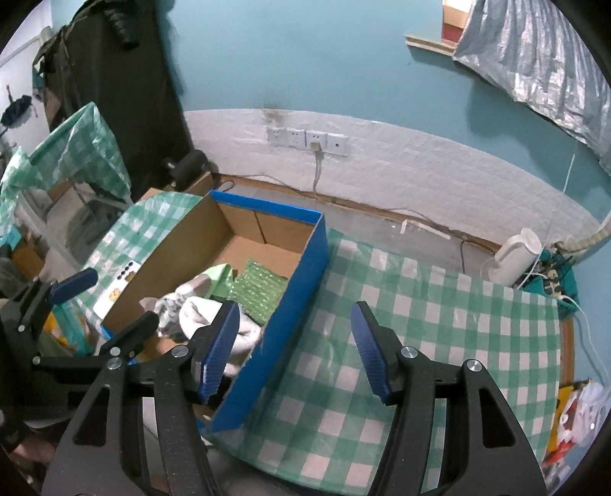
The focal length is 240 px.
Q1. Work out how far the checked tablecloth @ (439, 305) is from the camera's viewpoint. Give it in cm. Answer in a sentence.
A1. Its depth is about 34.7 cm.

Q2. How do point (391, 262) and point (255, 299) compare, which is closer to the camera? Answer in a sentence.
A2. The closer one is point (255, 299).

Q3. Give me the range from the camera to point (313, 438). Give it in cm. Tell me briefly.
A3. Roughly 23.9 cm.

